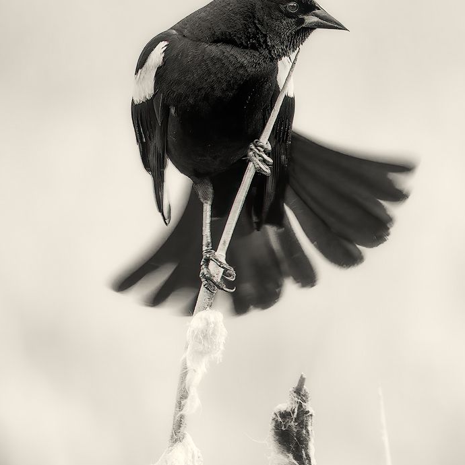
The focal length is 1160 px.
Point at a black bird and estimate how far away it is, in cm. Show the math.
Location: (224, 133)
Edge pixels: (216, 1), (275, 300)
Apparent span = √((275 − 216)² + (300 − 1)²) = 305 px
True span ≈ 17.0 cm
Distance from the camera = focal length × true span / apparent span = 1160 × 17.0 / 305 = 64.7 cm
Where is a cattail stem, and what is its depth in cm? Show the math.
Location: (221, 251)
Edge pixels: (171, 441), (299, 50)
Apparent span = √((299 − 171)² + (441 − 50)²) = 411 px
True span ≈ 18.5 cm
Distance from the camera = focal length × true span / apparent span = 1160 × 18.5 / 411 = 52.2 cm
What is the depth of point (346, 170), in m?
0.69
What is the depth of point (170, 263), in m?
0.70
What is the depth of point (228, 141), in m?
0.60
